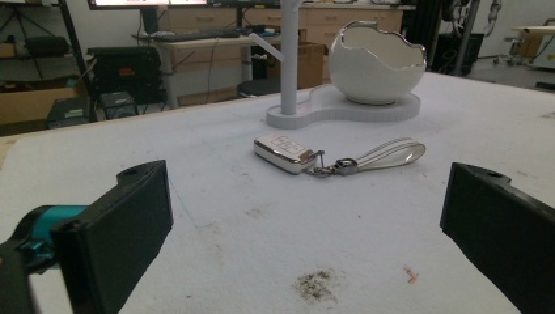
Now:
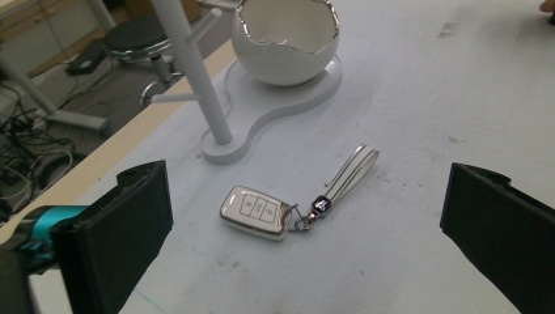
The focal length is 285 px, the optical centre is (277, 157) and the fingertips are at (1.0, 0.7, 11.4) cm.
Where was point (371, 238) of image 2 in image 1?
[384, 200]
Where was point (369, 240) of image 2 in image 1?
[382, 201]
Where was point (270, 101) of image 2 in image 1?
[341, 105]
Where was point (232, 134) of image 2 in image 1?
[296, 111]
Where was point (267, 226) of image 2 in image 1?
[288, 155]
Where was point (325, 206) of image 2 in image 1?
[349, 165]
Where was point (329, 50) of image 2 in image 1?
[409, 77]
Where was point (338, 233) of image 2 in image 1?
[351, 188]
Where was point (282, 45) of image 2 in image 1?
[368, 53]
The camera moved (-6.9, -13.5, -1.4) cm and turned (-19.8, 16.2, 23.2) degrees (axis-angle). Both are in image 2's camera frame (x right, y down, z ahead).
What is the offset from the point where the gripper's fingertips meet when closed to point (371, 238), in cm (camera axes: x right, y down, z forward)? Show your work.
Same point in image 1: (384, 200)
Lens distortion: small
Without the rotation = (384, 200) rotated by (19.8, -16.2, -23.2) degrees = (290, 74)
Disparity in y = 74 − 238 = -164 px
Pixels from centre = 74 − 157 = -83 px
Depth = (focal length × move down − pixels from centre × move ahead) ÷ disparity = (285 × (-13.5) − (-83) × (-1.4)) ÷ (-164) = (-3847.5 − 116.2) ÷ (-164) = -3963.7 ÷ (-164) = 24.2 cm
Right of the camera = (x − centre x) × depth ÷ focal length = (371 − 277) × 24.2 ÷ 285 = 8.0 cm
Down from the camera = (y − centre y) × depth ÷ focal length = (238 − 157) × 24.2 ÷ 285 = 6.9 cm
Offset = (right, down, depth) − fingertips = (8.0, 6.9, 24.2) − (1.0, 0.7, 11.4) = (7.0, 6.2, 12.8) cm
Between the fingers? no
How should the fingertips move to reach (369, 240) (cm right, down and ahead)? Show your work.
Same point in image 1: (382, 201)
Lens distortion: small
Without the rotation = (382, 201) rotated by (19.8, -16.2, -23.2) degrees = (289, 76)
Disparity in y = 76 − 240 = -164 px
Pixels from centre = 76 − 157 = -81 px
Depth = (focal length × move down − pixels from centre × move ahead) ÷ disparity = (285 × (-13.5) − (-81) × (-1.4)) ÷ (-164) = (-3847.5 − 113.4) ÷ (-164) = -3960.9 ÷ (-164) = 24.2 cm
Right of the camera = (x − centre x) × depth ÷ focal length = (369 − 277) × 24.2 ÷ 285 = 7.8 cm
Down from the camera = (y − centre y) × depth ÷ focal length = (240 − 157) × 24.2 ÷ 285 = 7.0 cm
Offset = (right, down, depth) − fingertips = (7.8, 7.0, 24.2) − (1.0, 0.7, 11.4) = (6.8, 6.3, 12.8) cm
Between the fingers? no
